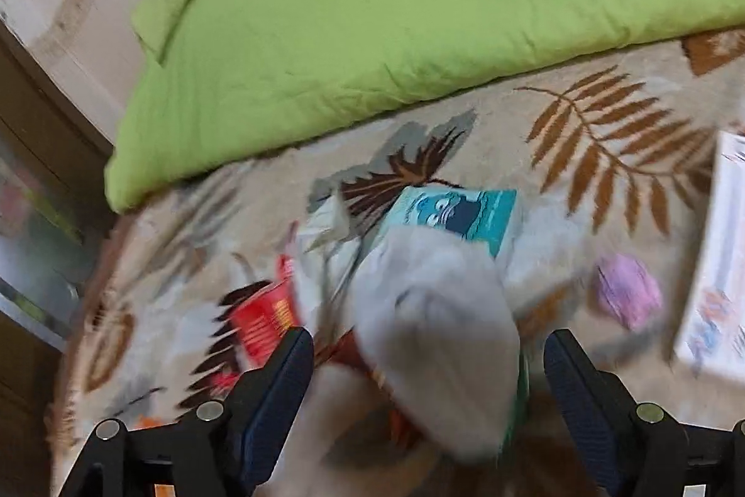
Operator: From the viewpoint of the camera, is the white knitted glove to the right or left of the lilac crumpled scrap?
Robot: left
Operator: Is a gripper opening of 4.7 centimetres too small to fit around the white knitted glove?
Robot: yep
